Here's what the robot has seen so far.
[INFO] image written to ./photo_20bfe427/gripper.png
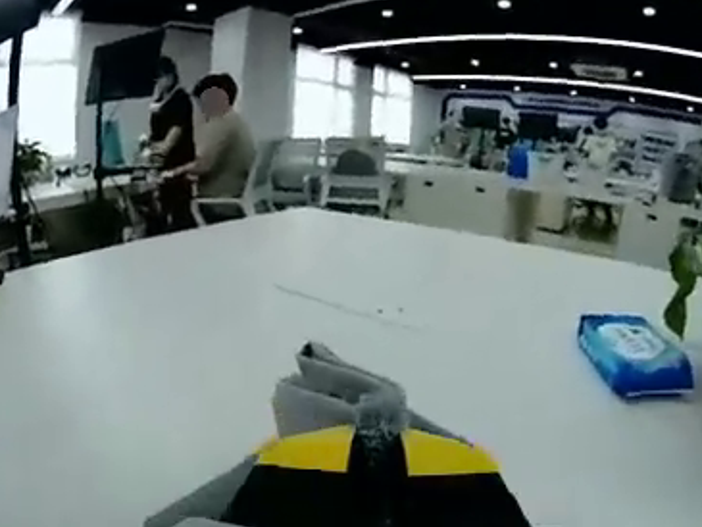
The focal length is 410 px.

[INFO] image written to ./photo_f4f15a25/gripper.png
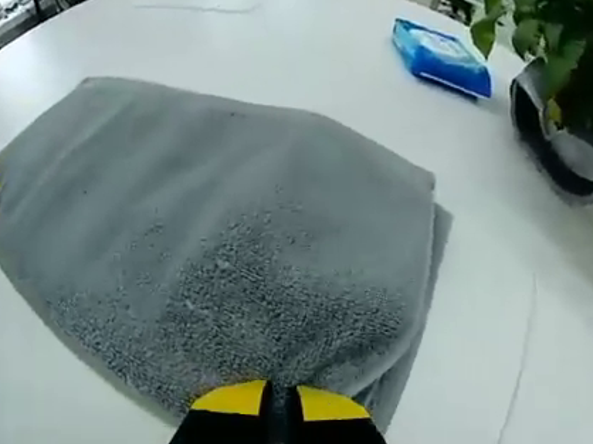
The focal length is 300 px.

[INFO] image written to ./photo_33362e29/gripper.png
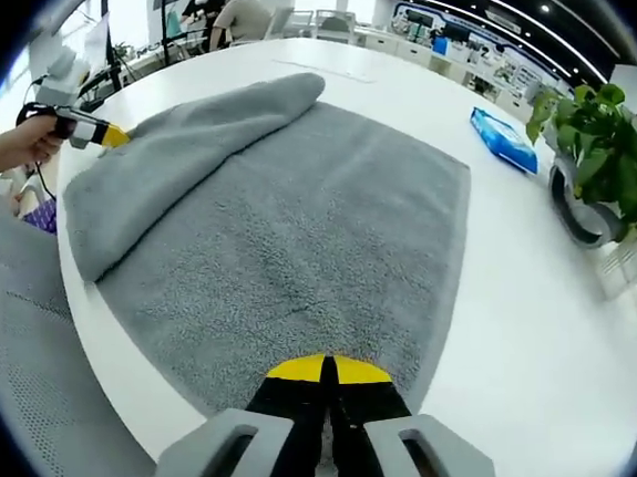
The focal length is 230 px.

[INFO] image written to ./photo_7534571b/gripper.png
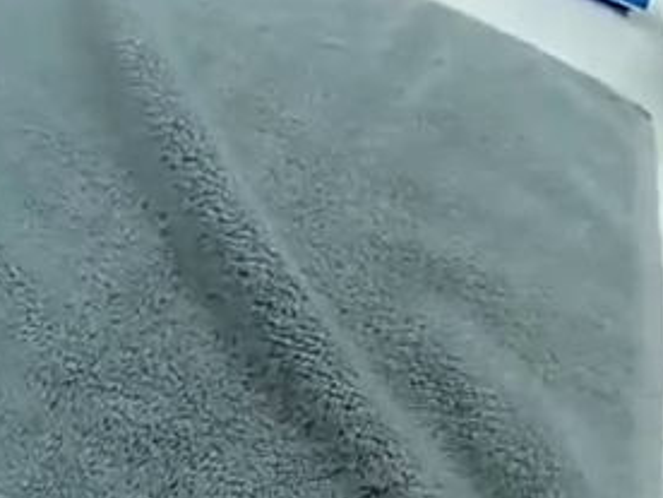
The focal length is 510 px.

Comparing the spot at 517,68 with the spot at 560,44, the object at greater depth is the spot at 560,44.
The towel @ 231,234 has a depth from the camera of 0.14 m.
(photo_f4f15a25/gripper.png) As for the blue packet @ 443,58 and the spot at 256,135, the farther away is the blue packet @ 443,58.
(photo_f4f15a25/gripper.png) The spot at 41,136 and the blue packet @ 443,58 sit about 0.42 m from each other.
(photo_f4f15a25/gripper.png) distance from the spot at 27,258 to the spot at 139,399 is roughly 0.11 m
